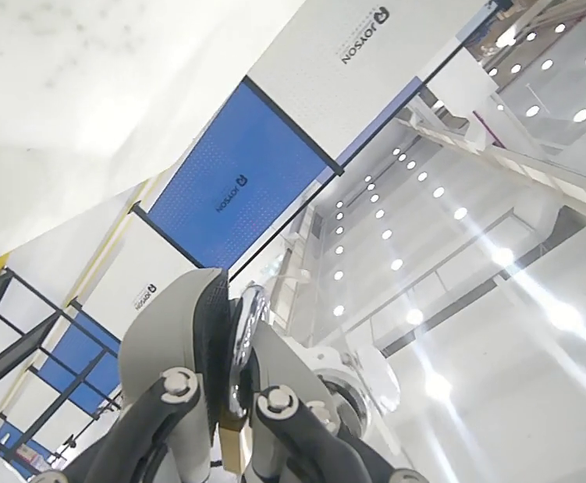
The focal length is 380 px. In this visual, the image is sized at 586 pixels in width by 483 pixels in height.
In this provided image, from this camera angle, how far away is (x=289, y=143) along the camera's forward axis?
3092 millimetres

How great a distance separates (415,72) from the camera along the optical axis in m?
2.86

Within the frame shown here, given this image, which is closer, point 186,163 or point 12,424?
point 186,163

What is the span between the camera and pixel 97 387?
4398 millimetres

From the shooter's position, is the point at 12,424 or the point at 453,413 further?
the point at 453,413

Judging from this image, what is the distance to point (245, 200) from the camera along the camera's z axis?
327.7 cm

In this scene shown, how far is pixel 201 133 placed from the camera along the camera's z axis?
3.14m

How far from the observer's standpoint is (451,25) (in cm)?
274.6

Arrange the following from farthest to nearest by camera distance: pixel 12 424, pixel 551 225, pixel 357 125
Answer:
pixel 551 225 > pixel 12 424 > pixel 357 125

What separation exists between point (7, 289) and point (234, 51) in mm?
2297

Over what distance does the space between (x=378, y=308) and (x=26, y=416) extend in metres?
7.27

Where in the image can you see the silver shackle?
(249, 319)

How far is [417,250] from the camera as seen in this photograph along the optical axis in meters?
9.24

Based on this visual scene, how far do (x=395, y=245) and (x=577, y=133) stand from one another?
396.0 centimetres

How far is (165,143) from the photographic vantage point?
0.51 meters

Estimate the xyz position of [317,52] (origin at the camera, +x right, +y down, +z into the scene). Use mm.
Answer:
(161, -1300, 2870)

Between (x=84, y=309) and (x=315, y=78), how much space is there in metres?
3.30

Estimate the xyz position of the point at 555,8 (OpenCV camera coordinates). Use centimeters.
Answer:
(568.5, -505.3, 931.6)
